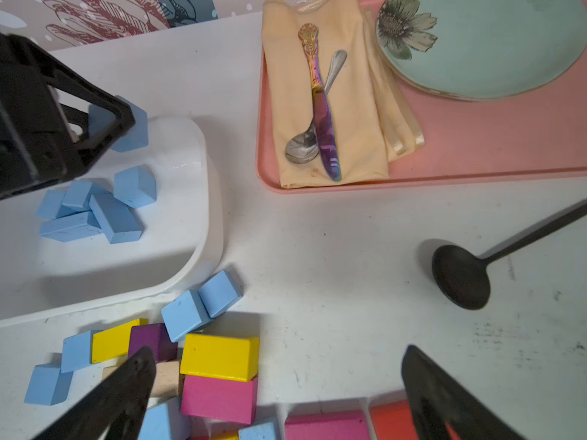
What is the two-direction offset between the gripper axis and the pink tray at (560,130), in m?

Right by 0.265 meters, then up by 0.053 meters

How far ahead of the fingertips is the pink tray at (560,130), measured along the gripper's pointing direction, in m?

Around 0.182 meters

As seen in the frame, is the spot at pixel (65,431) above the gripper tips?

No

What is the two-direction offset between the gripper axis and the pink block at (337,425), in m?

Right by 0.043 meters, then down by 0.118 meters

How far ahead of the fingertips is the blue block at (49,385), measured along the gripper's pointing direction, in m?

Around 0.074 meters

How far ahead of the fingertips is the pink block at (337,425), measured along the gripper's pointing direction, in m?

Around 0.036 meters

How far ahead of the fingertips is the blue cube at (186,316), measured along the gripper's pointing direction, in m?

Around 0.091 meters

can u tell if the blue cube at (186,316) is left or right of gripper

Left

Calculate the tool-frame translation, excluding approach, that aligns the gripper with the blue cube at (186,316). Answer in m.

Left by 0.080 meters, then down by 0.077 meters

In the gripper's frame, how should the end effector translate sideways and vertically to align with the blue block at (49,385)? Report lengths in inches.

Left by 8.3 inches, then down by 5.6 inches

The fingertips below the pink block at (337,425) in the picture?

No

